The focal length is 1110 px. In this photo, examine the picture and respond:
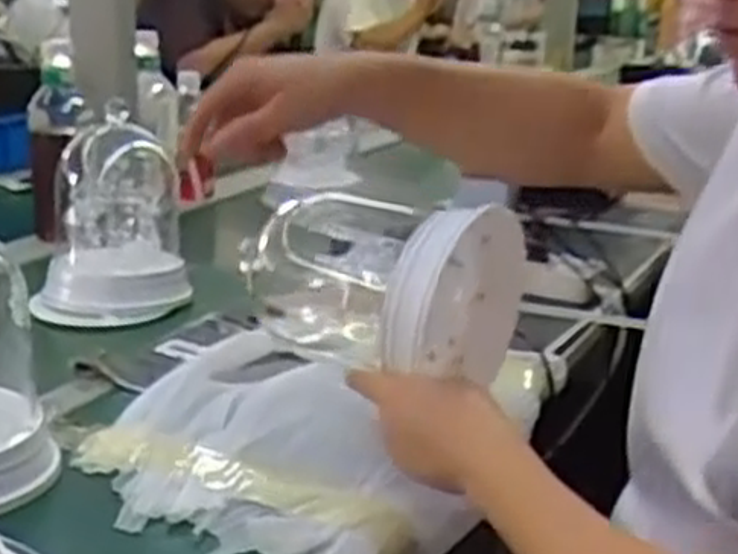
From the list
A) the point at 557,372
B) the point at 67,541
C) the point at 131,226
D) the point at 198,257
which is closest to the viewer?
the point at 67,541

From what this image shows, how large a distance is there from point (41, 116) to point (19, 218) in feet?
0.997

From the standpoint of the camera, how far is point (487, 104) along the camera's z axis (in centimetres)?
83.4

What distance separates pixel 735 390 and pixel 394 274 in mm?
229

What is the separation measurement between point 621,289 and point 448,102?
0.411m

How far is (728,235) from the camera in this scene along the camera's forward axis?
712mm

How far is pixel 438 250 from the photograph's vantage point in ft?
2.494

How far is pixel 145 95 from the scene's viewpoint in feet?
4.615

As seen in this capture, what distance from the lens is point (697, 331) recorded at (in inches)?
27.13

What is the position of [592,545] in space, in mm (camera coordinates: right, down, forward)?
(116, 140, 591)

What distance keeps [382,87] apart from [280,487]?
0.290m

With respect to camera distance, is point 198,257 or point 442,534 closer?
point 442,534

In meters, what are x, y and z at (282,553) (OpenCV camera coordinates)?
(-0.051, 0.162, 0.648)

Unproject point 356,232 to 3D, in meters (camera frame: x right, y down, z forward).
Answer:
(-0.009, -0.032, 0.801)

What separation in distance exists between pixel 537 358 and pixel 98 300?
1.366ft

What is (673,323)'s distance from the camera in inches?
27.69

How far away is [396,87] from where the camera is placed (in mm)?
800

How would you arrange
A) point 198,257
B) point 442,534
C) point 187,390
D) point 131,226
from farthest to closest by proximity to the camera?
1. point 198,257
2. point 131,226
3. point 187,390
4. point 442,534

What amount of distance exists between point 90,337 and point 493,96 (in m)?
0.455

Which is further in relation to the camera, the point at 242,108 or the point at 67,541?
the point at 242,108

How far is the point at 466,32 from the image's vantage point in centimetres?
272.6

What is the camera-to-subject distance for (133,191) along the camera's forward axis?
108.1 centimetres
